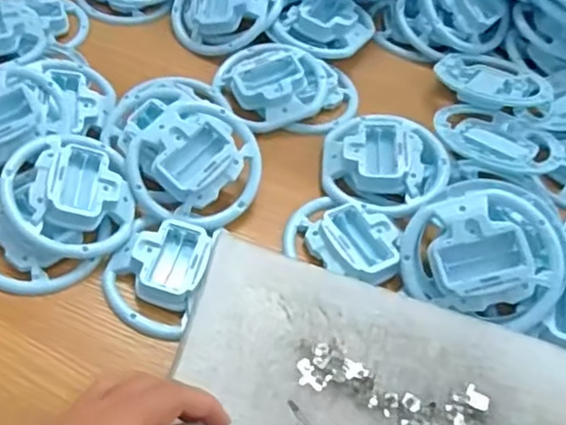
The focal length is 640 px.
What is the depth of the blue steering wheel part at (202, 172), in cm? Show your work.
Endpoints: (124, 162), (262, 162)
Actual size ≈ 10.8 cm
Size in the image = 262 - 124 = 138 px
Depth = focal length * actual size / size in the image = 640 * 10.8 / 138 = 50.1 cm
